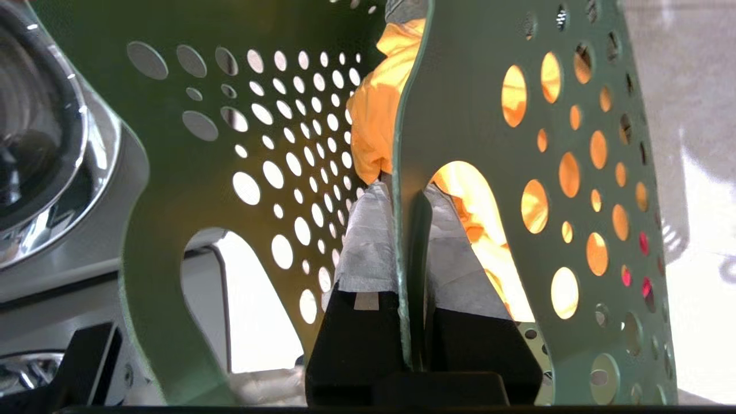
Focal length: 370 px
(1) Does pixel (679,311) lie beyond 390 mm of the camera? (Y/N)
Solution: Y
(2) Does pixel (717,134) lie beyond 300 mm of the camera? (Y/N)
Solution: Y
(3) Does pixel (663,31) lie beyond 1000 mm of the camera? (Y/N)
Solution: N
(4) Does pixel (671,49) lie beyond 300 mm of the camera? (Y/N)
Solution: Y
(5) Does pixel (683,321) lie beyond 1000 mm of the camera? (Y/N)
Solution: N
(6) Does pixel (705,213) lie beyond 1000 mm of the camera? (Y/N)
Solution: N
